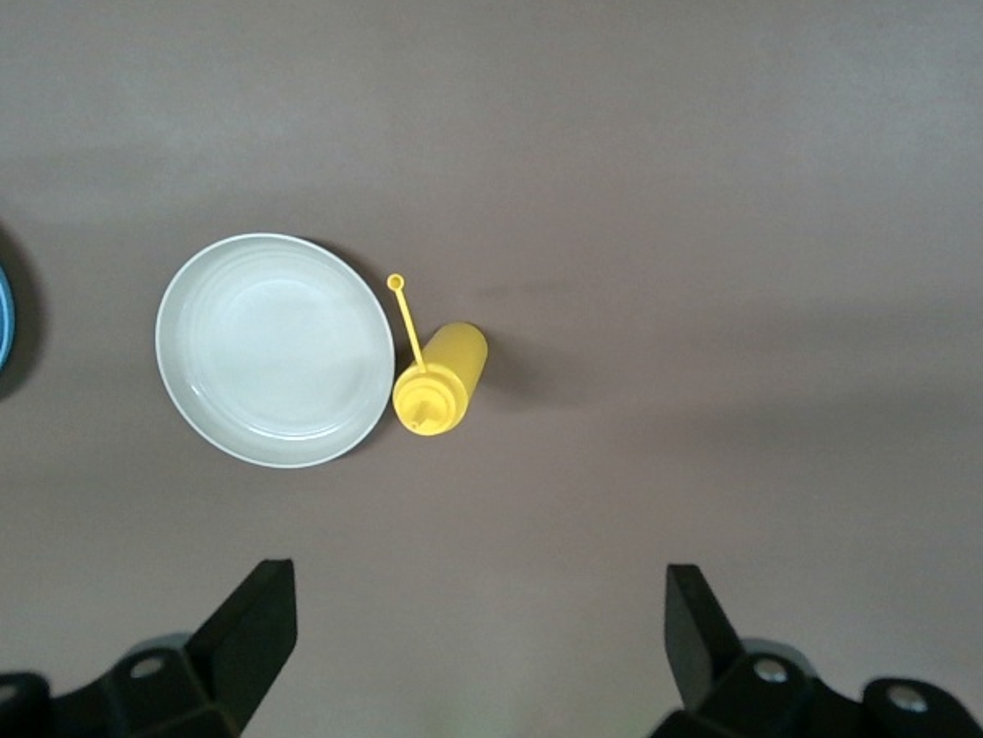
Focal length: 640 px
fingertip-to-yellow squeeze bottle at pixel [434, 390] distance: 0.23 meters
